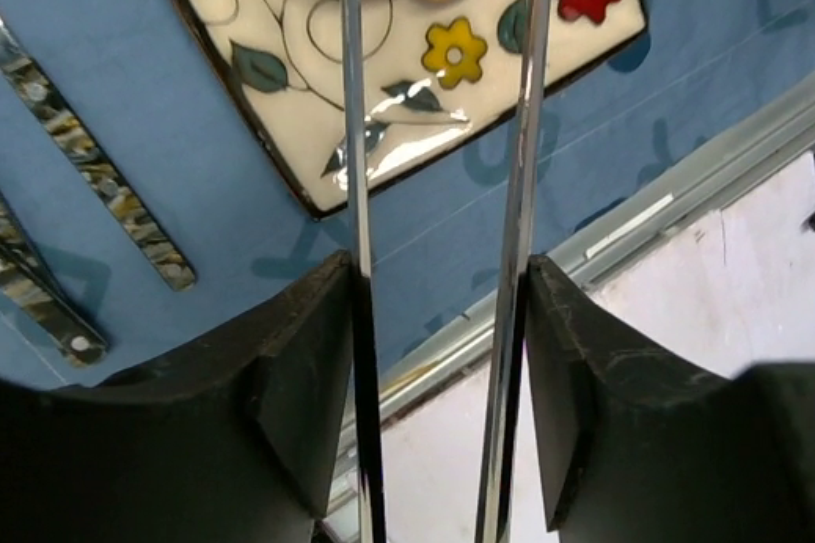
fingertip approach offset of the plate at 266,25 (cm) = 14.2
lateral correction for the plate at 266,25 = left
